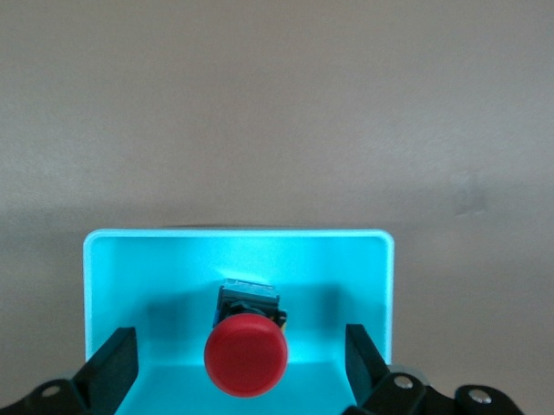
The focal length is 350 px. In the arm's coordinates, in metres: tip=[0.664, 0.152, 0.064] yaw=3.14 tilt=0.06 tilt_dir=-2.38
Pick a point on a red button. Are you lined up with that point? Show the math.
Red button: pixel (245, 355)
Where the gripper would land: (243, 333)
Offset right in the picture ≈ 0.001 m
Offset up in the picture ≈ -0.007 m
Picture right, in the arm's axes = (cos(yaw), sin(yaw)) = (cos(3.14), sin(3.14)) = (-1.000, 0.002)
Picture up, in the arm's axes = (-sin(yaw), cos(yaw)) = (-0.002, -1.000)
Move = offset right * picture right + offset up * picture up = 0.001 * (-1.000, 0.002) + (-0.007) * (-0.002, -1.000) = (-0.001, 0.007) m
New position = tip + move = (0.664, 0.152) + (-0.001, 0.007) = (0.663, 0.159) m
Distance to move = sqrt((-0.001)^2 + 0.007^2) = 0.007 m
Lined up (within 0.02 m)? 0.007 < 0.02, so yes
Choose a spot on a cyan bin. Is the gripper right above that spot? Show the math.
Cyan bin: pixel (108, 279)
Where the gripper would land: (243, 333)
Offset right in the picture ≈ -0.068 m
Offset up in the picture ≈ 0.023 m
Picture right, in the arm's axes = (cos(yaw), sin(yaw)) = (cos(3.14), sin(3.14)) = (-1.000, 0.002)
Picture up, in the arm's axes = (-sin(yaw), cos(yaw)) = (-0.002, -1.000)
Move = offset right * picture right + offset up * picture up = -0.068 * (-1.000, 0.002) + 0.023 * (-0.002, -1.000) = (0.068, -0.023) m
New position = tip + move = (0.664, 0.152) + (0.068, -0.023) = (0.732, 0.129) m
Distance to move = sqrt(0.068^2 + (-0.023)^2) = 0.072 m
Lined up (within 0.02 m)? 0.072 >= 0.02, so no
